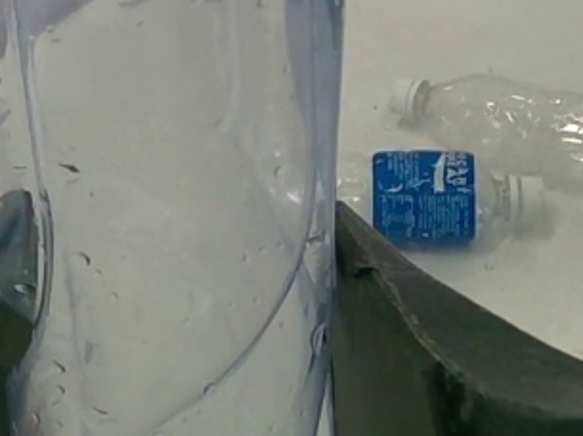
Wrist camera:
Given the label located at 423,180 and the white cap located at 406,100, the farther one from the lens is the white cap.
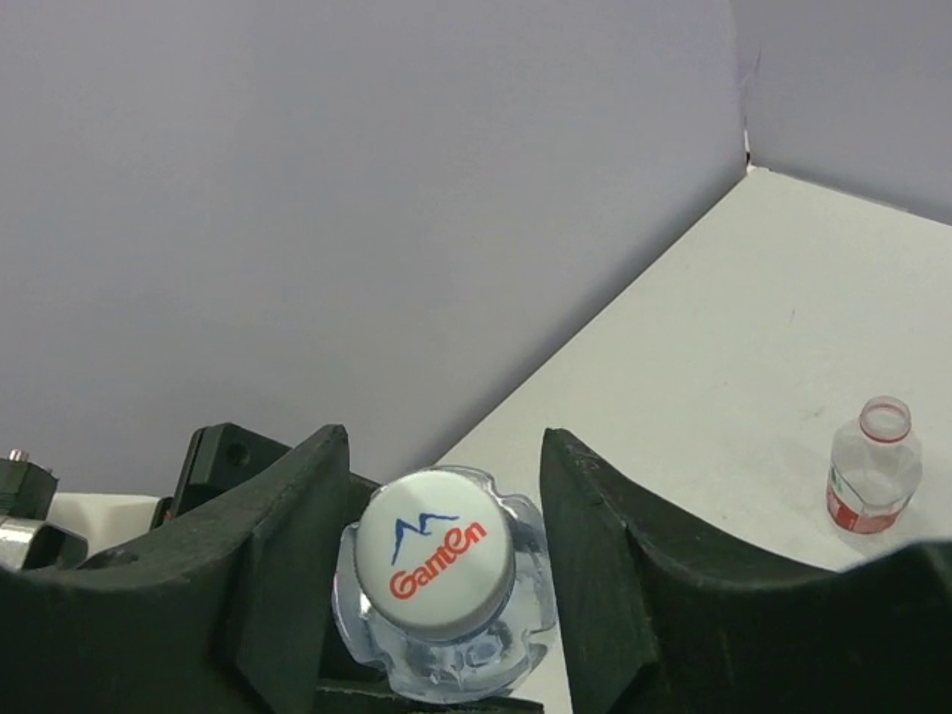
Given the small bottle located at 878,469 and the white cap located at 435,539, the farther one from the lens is the small bottle.
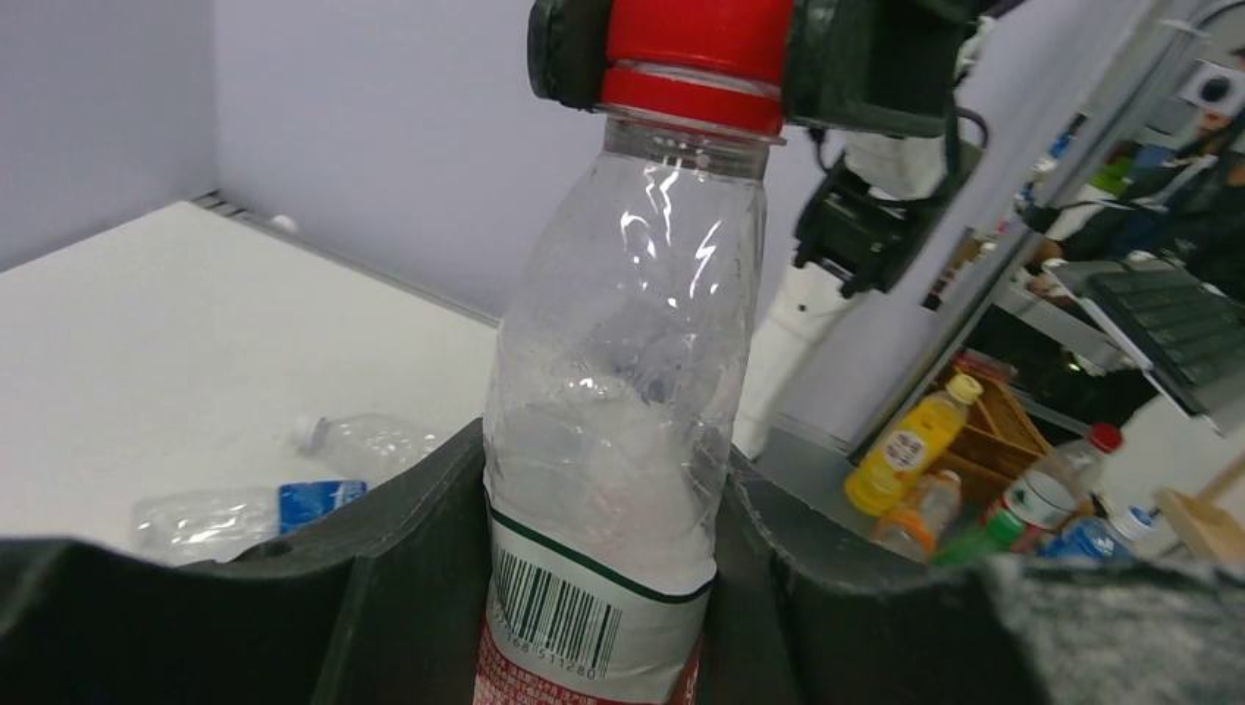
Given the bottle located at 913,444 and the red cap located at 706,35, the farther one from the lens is the bottle.
